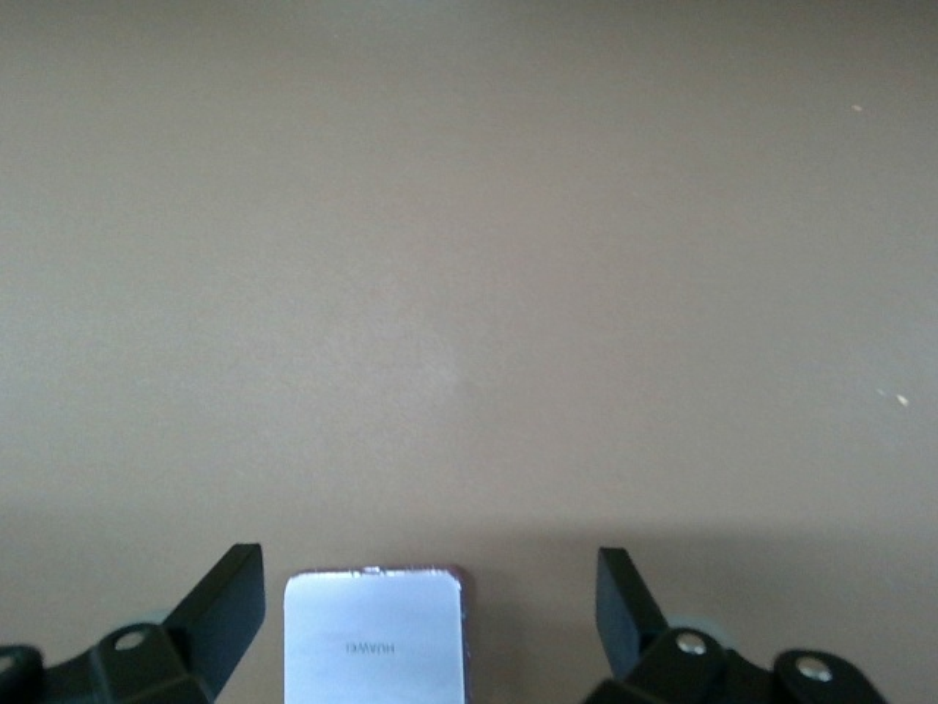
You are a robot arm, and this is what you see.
need to line up on the small pale phone, how much each way

29 mm to the left, 60 mm down

In gripper-forward terms, how far away is the small pale phone from the tips?

approximately 57 mm

